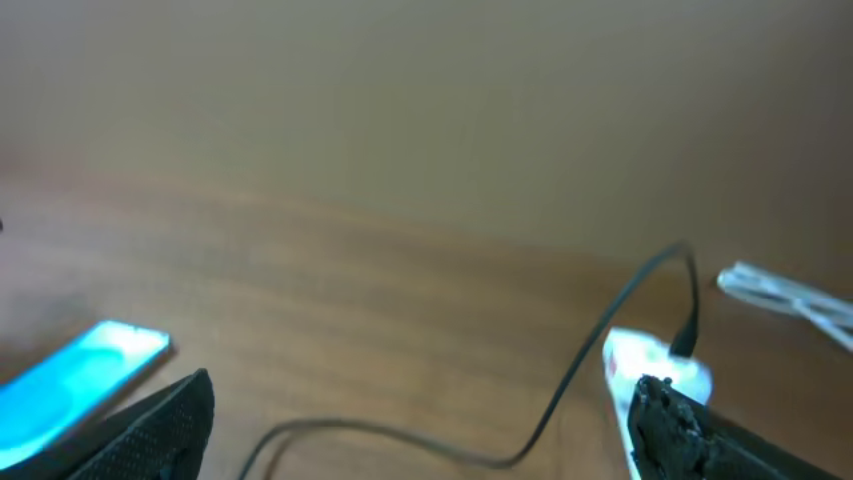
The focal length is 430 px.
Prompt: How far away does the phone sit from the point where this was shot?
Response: About 11.4 inches.

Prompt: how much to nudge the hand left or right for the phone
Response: 9.9 inches left.

